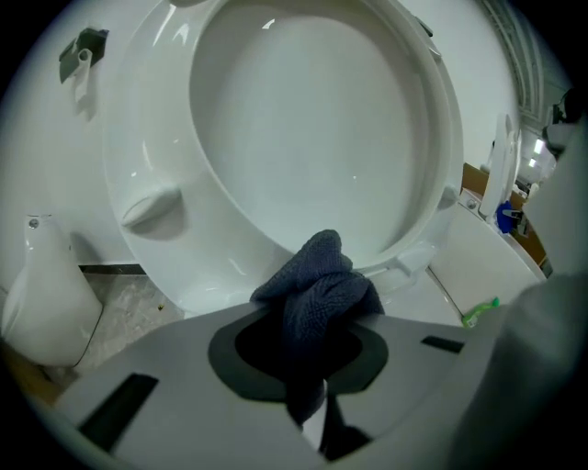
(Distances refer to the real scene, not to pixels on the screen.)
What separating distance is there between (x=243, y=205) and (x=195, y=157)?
0.190 ft

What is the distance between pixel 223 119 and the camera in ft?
0.278

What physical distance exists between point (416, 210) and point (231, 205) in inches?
9.42

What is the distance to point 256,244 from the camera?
0.450ft

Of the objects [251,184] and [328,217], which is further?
[328,217]

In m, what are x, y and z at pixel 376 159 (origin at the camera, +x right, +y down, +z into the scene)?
(0.089, -0.080, 0.126)

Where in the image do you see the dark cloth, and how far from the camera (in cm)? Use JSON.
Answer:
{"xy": [318, 284], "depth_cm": 8.2}

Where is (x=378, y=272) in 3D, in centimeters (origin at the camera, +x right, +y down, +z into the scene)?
(10.9, 5.0, 15.8)

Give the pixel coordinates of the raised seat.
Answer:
[155,174]

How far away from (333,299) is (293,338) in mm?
34

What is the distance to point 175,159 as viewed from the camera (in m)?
0.085

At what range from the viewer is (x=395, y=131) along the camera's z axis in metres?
0.113

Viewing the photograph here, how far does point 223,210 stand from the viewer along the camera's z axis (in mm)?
116

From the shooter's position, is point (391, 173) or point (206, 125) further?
point (391, 173)

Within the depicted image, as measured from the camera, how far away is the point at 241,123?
91 mm

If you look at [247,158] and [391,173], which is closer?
[247,158]

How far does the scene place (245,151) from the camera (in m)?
0.102

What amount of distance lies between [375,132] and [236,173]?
0.144 meters

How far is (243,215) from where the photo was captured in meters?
0.124
